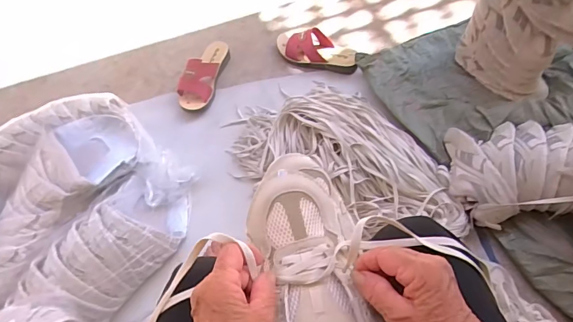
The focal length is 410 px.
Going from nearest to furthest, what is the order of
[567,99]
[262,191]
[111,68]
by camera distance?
[262,191]
[567,99]
[111,68]

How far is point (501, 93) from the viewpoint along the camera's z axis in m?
1.018

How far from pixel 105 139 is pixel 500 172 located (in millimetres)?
787

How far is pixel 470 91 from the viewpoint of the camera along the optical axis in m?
1.024

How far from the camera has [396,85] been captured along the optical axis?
100.9cm

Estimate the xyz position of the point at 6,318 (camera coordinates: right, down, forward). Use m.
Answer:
(-0.417, 0.234, 0.610)

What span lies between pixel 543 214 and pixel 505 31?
407 mm

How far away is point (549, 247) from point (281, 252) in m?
0.663

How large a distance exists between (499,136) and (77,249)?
2.767 ft

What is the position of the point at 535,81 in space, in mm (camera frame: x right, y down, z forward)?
(600, -192, 987)

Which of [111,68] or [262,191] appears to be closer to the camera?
[262,191]

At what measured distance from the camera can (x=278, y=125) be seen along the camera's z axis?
36.25 inches

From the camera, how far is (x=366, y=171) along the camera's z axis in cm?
82.4

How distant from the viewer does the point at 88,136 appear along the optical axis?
2.804 feet

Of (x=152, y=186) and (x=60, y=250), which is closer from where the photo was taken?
(x=60, y=250)

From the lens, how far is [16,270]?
726 mm

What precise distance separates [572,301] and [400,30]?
78.0 centimetres

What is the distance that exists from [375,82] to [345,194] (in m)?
0.346

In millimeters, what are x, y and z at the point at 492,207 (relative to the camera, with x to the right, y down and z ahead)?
(385, 86, 768)

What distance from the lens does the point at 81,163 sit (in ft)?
2.779

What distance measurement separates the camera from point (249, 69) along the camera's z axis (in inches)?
44.59

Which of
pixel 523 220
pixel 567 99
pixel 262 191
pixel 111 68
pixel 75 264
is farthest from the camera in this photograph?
pixel 111 68
